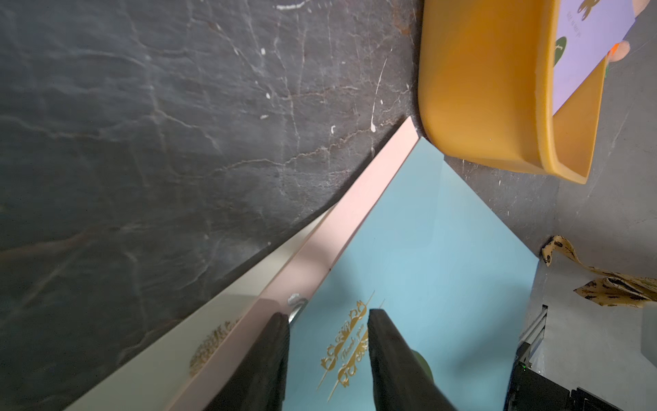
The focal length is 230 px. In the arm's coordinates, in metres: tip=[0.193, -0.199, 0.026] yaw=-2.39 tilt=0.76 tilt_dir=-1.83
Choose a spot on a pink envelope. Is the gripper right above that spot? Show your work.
Pink envelope: at (302, 274)
Where the gripper would land: (319, 320)
Gap right in the image ≈ -0.003 m
Gap up in the image ≈ 0.018 m
Image right, in the arm's axes = (cos(yaw), sin(yaw)) = (cos(-2.39), sin(-2.39)) = (-0.731, -0.683)
Image up, in the arm's axes = (-sin(yaw), cos(yaw)) = (0.683, -0.731)
Move = gap right * image right + gap up * image up = -0.003 * (-0.731, -0.683) + 0.018 * (0.683, -0.731) = (0.014, -0.011) m
New position = tip + move = (0.193, -0.199) + (0.014, -0.011) = (0.207, -0.210) m
Distance to move = sqrt(0.014^2 + (-0.011)^2) = 0.018 m
Lined up (within 0.02 m)? 0.018 < 0.02, so yes
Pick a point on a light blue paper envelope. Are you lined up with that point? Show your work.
Light blue paper envelope: at (432, 256)
Where the gripper would land: (319, 320)
Gap right in the image ≈ 0.088 m
Gap up in the image ≈ 0.009 m
Image right, in the arm's axes = (cos(yaw), sin(yaw)) = (cos(-2.39), sin(-2.39)) = (-0.731, -0.683)
Image up, in the arm's axes = (-sin(yaw), cos(yaw)) = (0.683, -0.731)
Move = gap right * image right + gap up * image up = 0.088 * (-0.731, -0.683) + 0.009 * (0.683, -0.731) = (-0.058, -0.067) m
New position = tip + move = (0.193, -0.199) + (-0.058, -0.067) = (0.135, -0.266) m
Distance to move = sqrt((-0.058)^2 + (-0.067)^2) = 0.089 m
Lined up (within 0.02 m)? 0.089 >= 0.02, so no
